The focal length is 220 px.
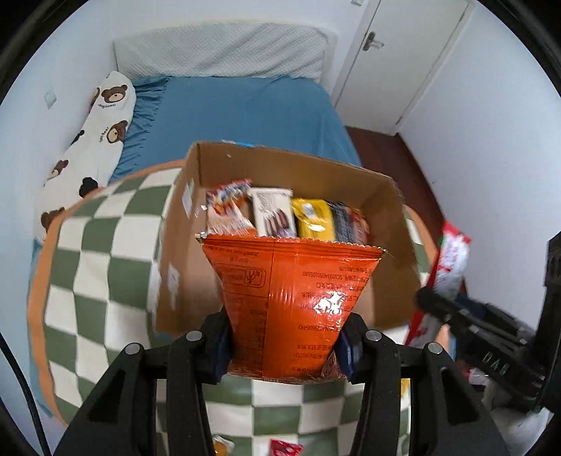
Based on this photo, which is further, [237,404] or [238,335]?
[237,404]

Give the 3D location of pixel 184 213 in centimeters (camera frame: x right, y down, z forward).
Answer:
(-13.0, -3.1, 27.1)

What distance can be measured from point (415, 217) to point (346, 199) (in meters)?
0.259

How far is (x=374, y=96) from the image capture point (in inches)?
57.95

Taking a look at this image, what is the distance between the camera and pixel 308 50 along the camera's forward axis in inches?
40.25

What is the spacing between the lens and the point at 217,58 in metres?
0.985

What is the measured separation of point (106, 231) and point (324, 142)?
0.937 metres

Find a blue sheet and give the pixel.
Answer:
(238, 109)

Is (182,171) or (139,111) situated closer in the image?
(182,171)

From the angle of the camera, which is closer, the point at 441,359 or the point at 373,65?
the point at 441,359

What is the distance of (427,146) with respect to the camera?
1532mm

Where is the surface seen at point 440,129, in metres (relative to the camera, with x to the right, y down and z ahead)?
(1.388, -0.927, 1.323)

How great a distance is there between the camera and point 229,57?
3.260 ft

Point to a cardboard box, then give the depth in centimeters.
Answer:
(393, 281), 31.1 centimeters

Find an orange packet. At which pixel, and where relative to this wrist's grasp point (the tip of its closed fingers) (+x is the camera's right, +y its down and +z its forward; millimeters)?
[291,298], offset (4, -10, -48)

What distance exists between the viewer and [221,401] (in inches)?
9.49

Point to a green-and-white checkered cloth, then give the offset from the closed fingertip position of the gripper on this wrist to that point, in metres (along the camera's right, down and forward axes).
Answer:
(98,267), offset (-0.287, 0.013, 0.119)

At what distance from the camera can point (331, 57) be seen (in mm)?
1109

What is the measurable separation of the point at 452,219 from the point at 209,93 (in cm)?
200.8

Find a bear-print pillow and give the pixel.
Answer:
(98, 133)

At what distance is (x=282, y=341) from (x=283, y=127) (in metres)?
1.020

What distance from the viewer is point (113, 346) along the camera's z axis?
0.723 feet
